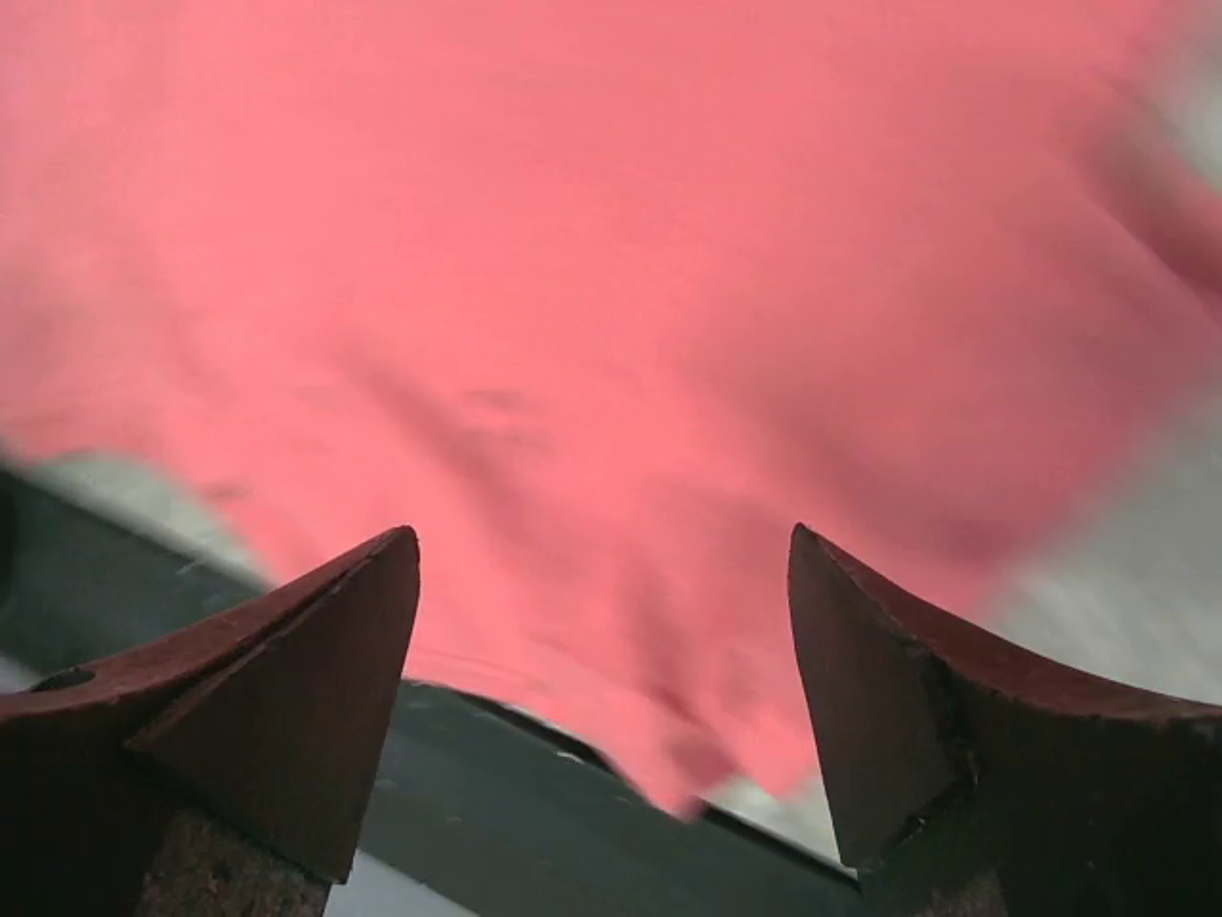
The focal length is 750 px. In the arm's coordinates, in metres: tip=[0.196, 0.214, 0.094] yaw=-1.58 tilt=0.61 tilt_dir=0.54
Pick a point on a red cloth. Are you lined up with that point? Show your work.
Red cloth: pixel (600, 295)
Going straight down, the gripper lands at: (709, 423)
Offset right in the image ≈ -0.034 m
Offset up in the image ≈ 0.036 m
Image right, in the arm's axes = (cos(yaw), sin(yaw)) = (cos(-1.58), sin(-1.58)) = (-0.009, -1.000)
Image up, in the arm's axes = (-sin(yaw), cos(yaw)) = (1.000, -0.009)
Move = offset right × image right + offset up × image up = -0.034 × (-0.009, -1.000) + 0.036 × (1.000, -0.009) = (0.036, 0.034) m
Goal = tip + move = (0.196, 0.214) + (0.036, 0.034) = (0.232, 0.248) m
Length of the move = √(0.036² + 0.034²) = 0.050 m
Lined up (within 0.02 m)? 0.050 ≥ 0.02, so no
